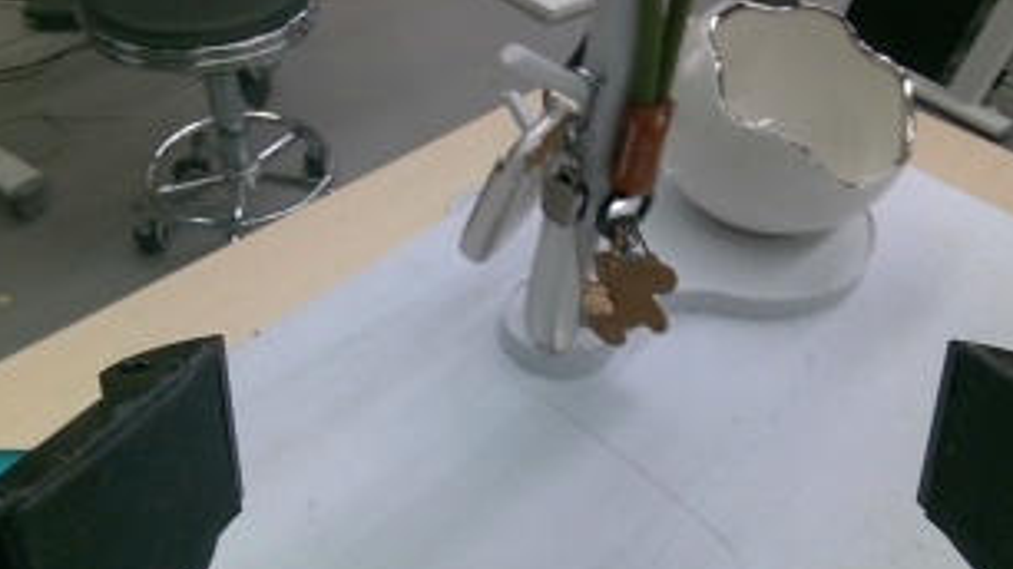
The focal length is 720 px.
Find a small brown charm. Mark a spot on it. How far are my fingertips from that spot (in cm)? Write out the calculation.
Where the fingertips would meet: pixel (568, 375), depth ≈ 11.4 cm
Small brown charm: pixel (637, 276), depth ≈ 29.7 cm
Ahead = object depth - fingertip depth = 29.7 - 11.4 = 18.3 cm
Right of the fingertips ≈ 4.4 cm
Down from the fingertips ≈ -2.9 cm
Distance = sqrt(ahead^2 + right^2 + down^2) = sqrt(18.3^2 + 4.4^2 + (-2.9)^2) = 19.0 cm
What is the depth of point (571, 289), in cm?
30.2
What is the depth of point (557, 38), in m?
1.90
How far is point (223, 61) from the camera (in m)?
0.93
